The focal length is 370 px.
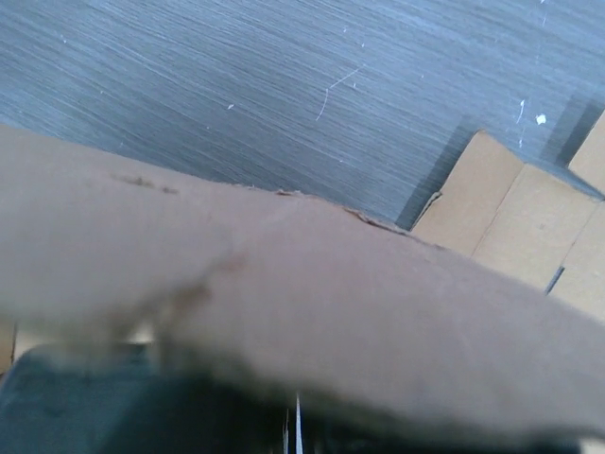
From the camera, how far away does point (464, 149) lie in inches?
10.90

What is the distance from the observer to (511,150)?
0.987 ft

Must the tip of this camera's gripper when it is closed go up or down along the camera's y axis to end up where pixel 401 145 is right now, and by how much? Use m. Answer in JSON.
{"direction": "up", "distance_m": 0.091}

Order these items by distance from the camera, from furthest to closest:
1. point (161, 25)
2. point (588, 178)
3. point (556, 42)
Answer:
point (161, 25) > point (556, 42) > point (588, 178)

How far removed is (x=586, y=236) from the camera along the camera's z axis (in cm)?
29.1

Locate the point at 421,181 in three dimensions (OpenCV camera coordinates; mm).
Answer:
(104, -42, 311)

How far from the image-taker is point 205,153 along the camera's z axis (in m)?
0.339

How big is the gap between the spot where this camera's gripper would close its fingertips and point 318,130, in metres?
0.205

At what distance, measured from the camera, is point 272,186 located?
0.330 meters

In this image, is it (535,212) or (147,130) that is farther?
(147,130)

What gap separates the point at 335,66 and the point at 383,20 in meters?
0.056

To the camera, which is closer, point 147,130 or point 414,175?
point 414,175

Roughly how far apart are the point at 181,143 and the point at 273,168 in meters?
0.090

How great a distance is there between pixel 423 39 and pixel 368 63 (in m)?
0.050

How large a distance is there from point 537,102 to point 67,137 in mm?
424

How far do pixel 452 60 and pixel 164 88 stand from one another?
0.840ft

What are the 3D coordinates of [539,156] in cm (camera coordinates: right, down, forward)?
(19.6, -6.1, 29.8)

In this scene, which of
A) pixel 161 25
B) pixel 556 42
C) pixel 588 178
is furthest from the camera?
pixel 161 25

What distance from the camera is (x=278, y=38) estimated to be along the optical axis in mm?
329

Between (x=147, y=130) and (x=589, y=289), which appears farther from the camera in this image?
(x=147, y=130)

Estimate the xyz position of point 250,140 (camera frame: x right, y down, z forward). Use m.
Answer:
(-0.042, -0.081, 0.333)

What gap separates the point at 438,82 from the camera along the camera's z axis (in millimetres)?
309

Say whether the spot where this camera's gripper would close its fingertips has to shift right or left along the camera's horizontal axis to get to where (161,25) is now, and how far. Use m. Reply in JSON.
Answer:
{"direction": "left", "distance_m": 0.126}

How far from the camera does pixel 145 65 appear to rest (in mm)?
348

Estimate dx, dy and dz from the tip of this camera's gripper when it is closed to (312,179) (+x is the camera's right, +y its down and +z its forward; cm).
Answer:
(1.5, -6.3, 17.5)

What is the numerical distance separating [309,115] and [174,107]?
12.7 cm

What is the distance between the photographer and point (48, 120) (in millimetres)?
363
